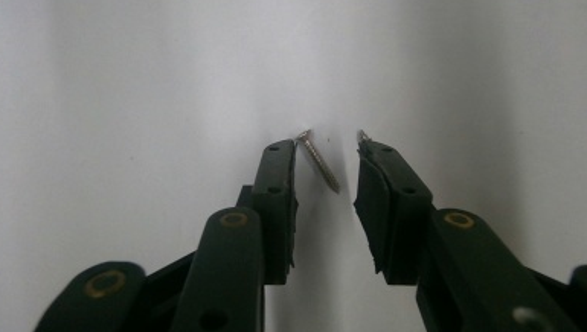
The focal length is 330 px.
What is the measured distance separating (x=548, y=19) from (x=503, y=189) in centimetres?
6.4

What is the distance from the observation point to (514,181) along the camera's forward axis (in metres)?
0.118

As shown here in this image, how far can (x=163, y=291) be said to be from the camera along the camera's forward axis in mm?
66

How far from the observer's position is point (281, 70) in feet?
0.377

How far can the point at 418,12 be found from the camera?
4.54 inches

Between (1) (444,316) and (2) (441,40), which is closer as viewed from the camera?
(1) (444,316)

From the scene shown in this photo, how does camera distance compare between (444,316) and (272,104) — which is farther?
(272,104)

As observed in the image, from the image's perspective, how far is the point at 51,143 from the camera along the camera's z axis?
11.4 cm

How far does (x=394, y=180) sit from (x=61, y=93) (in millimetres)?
113

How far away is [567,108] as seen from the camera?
0.117 m

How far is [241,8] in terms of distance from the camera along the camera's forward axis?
114mm

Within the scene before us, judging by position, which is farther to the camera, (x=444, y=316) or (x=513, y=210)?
(x=513, y=210)

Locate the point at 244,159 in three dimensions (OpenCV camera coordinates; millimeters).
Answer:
(-17, -2, 115)

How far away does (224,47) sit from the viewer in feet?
0.375

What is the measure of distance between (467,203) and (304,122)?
2.58 inches

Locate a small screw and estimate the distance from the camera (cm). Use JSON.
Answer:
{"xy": [319, 160], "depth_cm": 11.5}

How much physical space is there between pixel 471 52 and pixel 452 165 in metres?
0.041

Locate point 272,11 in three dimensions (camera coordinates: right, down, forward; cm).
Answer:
(-0.7, -5.4, 11.4)
